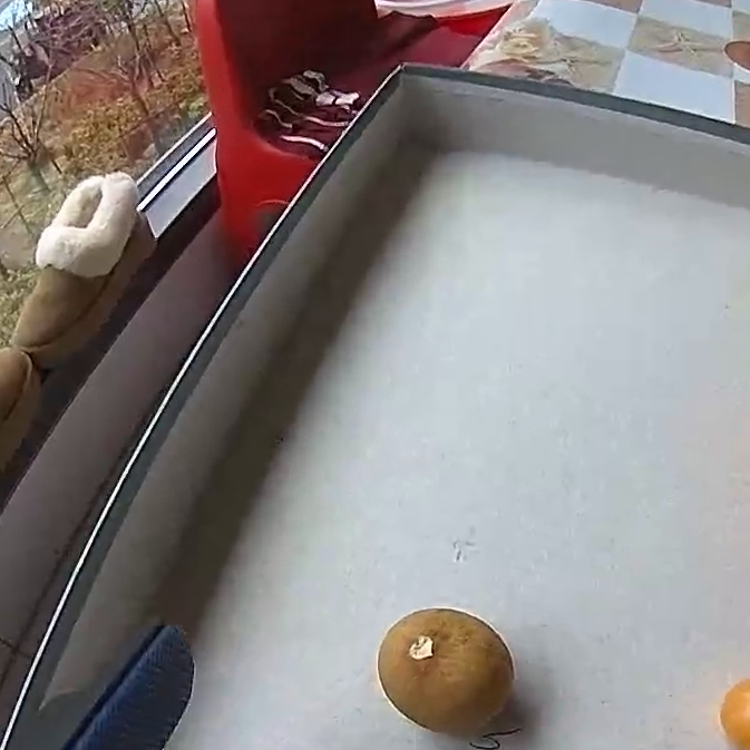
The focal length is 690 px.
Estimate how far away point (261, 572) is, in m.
0.163
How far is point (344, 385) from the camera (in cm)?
19.7
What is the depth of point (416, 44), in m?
0.878
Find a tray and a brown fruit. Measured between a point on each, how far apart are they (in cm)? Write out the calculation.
Tray: pixel (692, 129), depth ≈ 23.7 cm
Brown fruit: pixel (445, 669), depth ≈ 12.5 cm
Gap across the image ≈ 18.2 cm
Depth gap = 23.7 - 12.5 = 11.2 cm
Total distance = √(gap across the image² + depth gap²) = √(18.2² + 11.2²) = 21.4 cm
